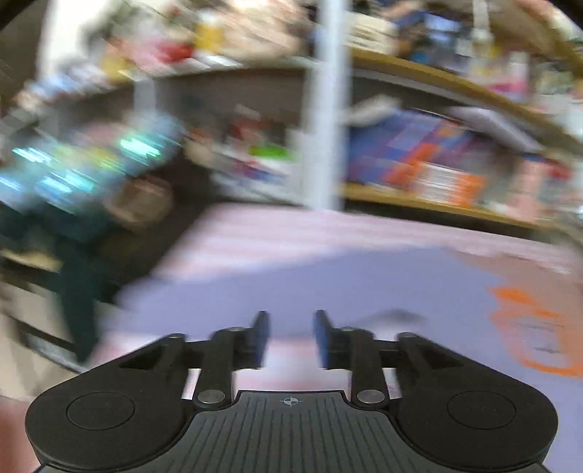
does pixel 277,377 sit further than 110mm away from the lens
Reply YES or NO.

YES

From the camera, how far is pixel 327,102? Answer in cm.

Roughly 43.4cm from the viewpoint.

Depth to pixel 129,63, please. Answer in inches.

Its depth is about 17.6in.

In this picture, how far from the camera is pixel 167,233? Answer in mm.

358mm or so.

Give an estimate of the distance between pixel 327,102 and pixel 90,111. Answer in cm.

Just about 70.2cm.

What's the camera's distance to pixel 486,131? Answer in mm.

The depth is 466mm.

